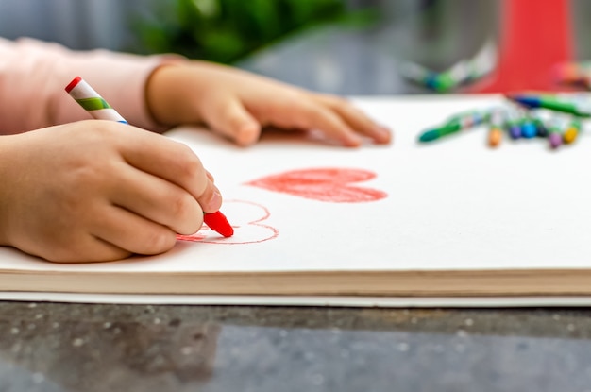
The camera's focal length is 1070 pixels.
Operator: Quick one: depth of the striped crayon at column 112, row 114, in cm? No need to be exact. Number only.
Robot: 42
Operator: Range to the spot at pixel column 114, row 304, in cm? No need to be exact. Number only.
Robot: 39
Operator: How far back from the lens is the spot at pixel column 227, row 231, in cm? No need to be exact. Number only.
Robot: 43
